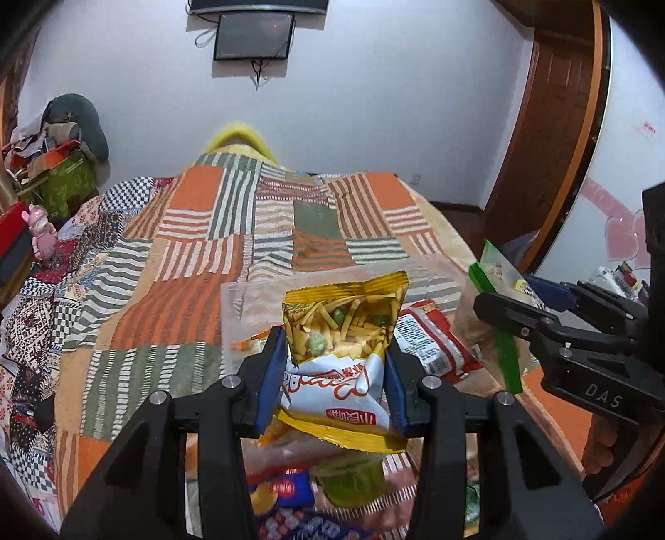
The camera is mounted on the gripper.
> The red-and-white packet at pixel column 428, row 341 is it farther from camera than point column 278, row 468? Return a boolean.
True
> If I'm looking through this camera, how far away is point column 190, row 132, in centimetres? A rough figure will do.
113 centimetres
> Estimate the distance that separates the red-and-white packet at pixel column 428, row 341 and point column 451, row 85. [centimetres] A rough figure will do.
187 centimetres
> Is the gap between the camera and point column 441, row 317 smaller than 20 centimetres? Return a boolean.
False
